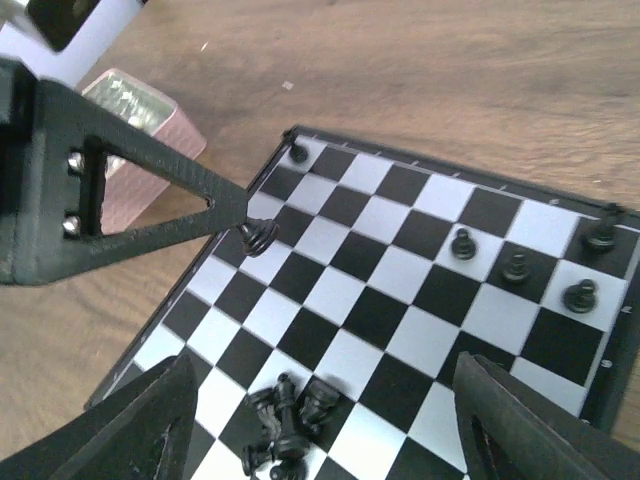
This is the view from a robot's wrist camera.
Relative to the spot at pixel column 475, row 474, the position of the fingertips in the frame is higher.
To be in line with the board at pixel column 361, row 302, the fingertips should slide 2.4cm to the right.
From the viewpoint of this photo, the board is 24.8cm away.
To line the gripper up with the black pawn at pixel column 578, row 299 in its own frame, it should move 13.2cm to the right and 4.2cm down.
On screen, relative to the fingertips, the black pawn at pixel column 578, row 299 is higher.
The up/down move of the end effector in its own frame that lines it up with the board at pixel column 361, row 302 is 7.0cm down.
